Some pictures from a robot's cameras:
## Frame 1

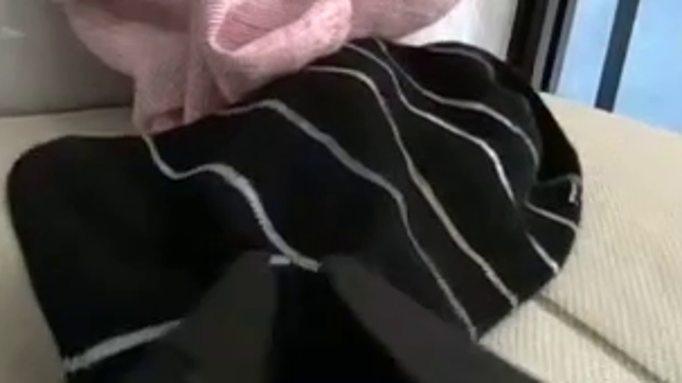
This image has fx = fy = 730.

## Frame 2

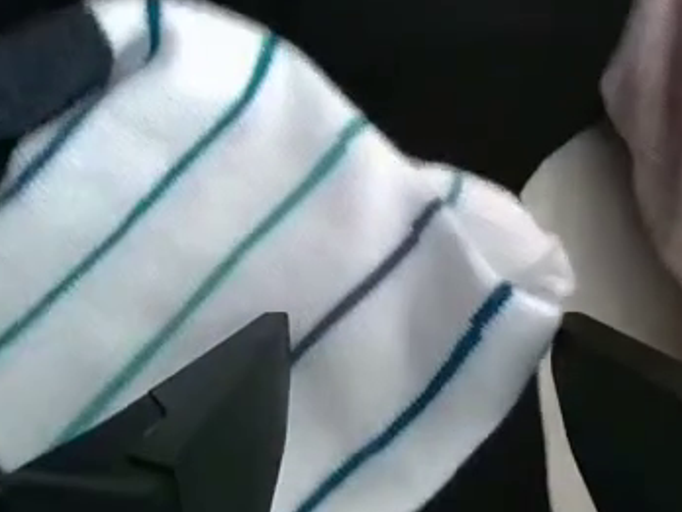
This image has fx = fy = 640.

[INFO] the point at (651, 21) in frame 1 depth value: 179.1 cm
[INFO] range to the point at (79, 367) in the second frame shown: 10.5 cm
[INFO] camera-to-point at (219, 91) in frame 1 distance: 17.2 cm
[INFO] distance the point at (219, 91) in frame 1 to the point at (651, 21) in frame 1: 181.3 cm
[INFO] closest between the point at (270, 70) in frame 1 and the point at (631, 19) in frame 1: The point at (270, 70) in frame 1
